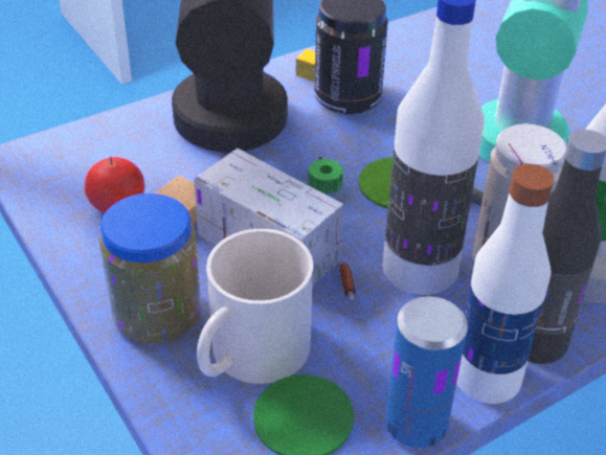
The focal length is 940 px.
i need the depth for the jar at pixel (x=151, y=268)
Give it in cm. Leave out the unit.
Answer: 79.2
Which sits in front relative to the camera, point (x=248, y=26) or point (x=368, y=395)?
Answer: point (x=368, y=395)
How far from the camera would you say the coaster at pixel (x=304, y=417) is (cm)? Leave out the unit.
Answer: 79.8
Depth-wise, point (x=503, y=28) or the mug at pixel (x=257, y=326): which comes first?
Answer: mug at pixel (x=257, y=326)
